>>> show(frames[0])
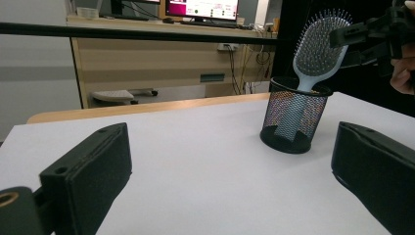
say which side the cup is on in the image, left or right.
right
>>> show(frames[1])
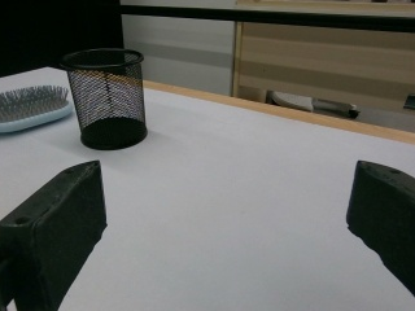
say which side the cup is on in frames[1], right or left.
left
